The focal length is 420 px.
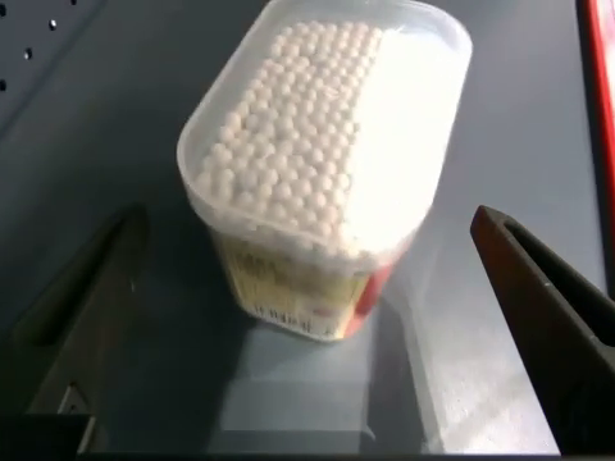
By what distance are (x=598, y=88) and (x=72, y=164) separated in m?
0.28

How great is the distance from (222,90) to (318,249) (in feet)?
0.17

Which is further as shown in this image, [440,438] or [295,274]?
[440,438]

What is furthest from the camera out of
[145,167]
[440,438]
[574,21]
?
[574,21]

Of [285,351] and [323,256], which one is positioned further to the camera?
[285,351]

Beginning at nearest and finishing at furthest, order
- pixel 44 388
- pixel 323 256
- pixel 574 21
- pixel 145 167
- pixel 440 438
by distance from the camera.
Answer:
pixel 44 388, pixel 323 256, pixel 440 438, pixel 145 167, pixel 574 21

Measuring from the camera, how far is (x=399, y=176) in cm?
10.5

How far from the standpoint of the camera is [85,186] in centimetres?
20.5

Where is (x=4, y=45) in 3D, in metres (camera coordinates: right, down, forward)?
(-0.163, -0.100, 0.218)

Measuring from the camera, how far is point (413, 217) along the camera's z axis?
103 millimetres

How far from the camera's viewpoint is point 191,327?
0.17m

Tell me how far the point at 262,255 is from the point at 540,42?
0.793 ft

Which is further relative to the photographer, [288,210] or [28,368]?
[288,210]

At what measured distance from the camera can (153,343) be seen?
0.533 feet

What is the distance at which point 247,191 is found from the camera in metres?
0.10

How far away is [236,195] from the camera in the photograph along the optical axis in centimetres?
9.9

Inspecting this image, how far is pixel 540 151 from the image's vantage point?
0.22 meters

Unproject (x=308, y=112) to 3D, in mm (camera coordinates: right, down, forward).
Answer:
(0, -30, 109)

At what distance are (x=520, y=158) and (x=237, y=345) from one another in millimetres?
162

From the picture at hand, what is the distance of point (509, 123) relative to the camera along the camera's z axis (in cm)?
22.4

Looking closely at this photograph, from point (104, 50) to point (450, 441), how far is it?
0.27 metres

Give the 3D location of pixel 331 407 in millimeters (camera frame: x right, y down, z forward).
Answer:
(8, 64, 151)

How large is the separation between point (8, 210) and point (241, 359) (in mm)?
142
